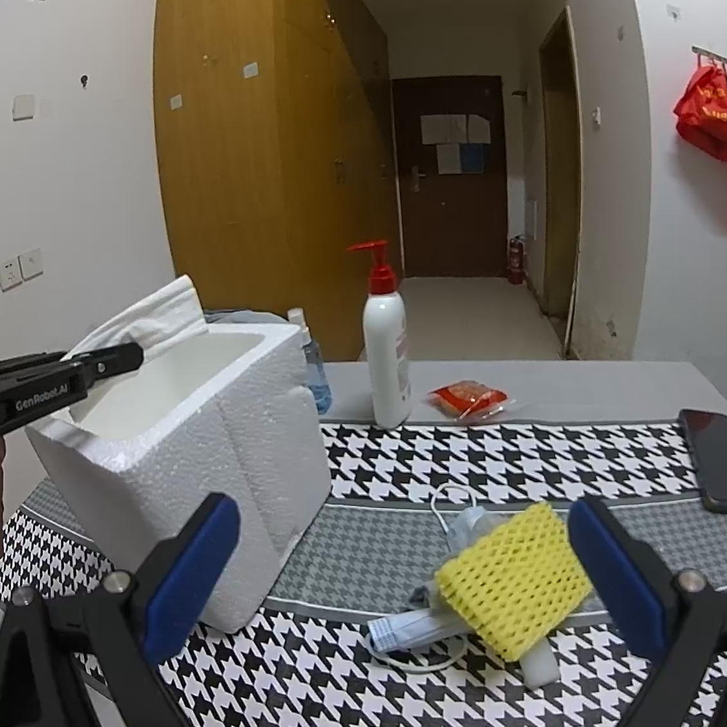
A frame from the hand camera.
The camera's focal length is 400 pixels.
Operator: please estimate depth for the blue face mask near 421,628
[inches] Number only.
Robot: 7.8
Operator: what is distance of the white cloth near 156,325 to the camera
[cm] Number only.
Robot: 22.7
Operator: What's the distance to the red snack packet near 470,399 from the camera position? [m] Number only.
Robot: 0.442
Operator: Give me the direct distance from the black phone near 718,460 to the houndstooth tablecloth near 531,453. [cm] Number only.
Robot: 21.4
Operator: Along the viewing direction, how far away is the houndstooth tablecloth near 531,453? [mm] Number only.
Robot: 385
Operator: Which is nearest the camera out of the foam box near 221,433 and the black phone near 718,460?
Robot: foam box
